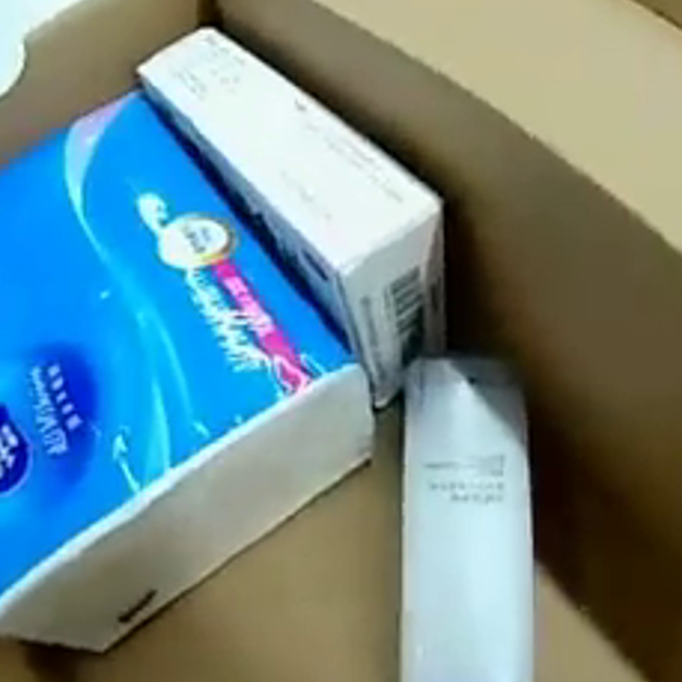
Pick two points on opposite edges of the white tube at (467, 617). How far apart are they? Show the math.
True size ≈ 2.7 cm
Opposite edges: (400, 617), (531, 617)
Apparent size = 531 − 400 = 131 px
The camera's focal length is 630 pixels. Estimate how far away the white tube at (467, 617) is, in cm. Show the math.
Distance from the camera = focal length × true size ÷ apparent size = 630 × 2.7 ÷ 131 = 13.0 cm
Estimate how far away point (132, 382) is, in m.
0.11
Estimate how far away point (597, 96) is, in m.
0.11
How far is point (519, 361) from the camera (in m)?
0.14
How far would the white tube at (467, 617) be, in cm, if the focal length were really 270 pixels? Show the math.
Distance from the camera = focal length × true size ÷ apparent size = 270 × 2.7 ÷ 131 = 5.6 cm
